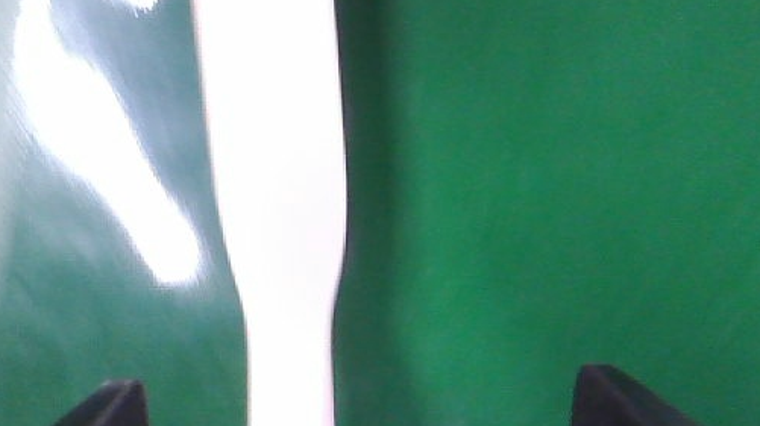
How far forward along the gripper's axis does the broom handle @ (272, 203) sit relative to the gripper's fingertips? 9.0 centimeters
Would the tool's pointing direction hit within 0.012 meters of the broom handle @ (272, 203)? no
